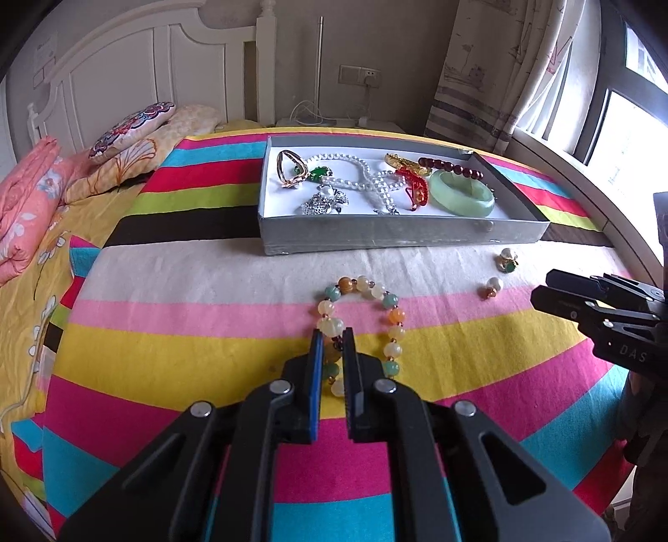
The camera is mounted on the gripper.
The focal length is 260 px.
camera range to the surface at (x=243, y=154) ... 302 mm
the surface at (x=383, y=90) depth (from camera) ... 886 mm
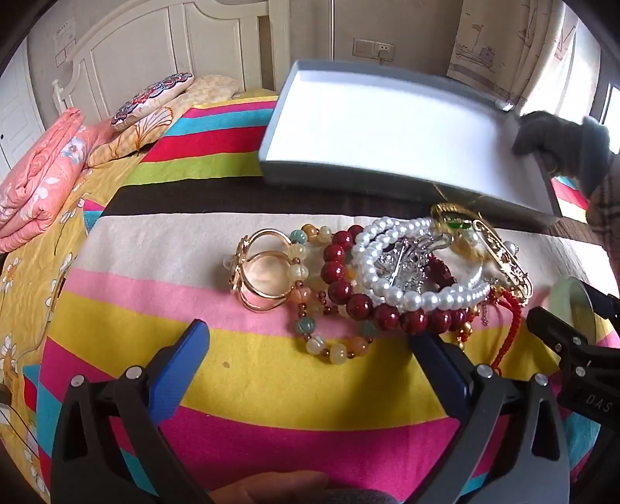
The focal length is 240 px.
camera range to the surface at (x=109, y=311) ... 116 mm
the surface at (x=438, y=266) depth (from camera) ... 118 mm
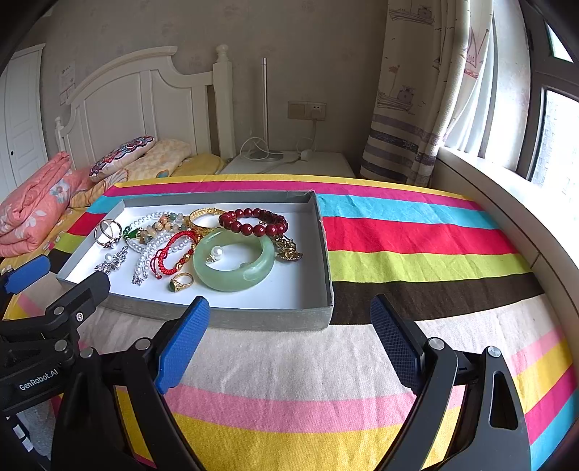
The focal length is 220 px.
camera range to the surface at (x=112, y=192) ... 370 mm
the surface at (x=336, y=112) depth (from camera) ... 906 mm
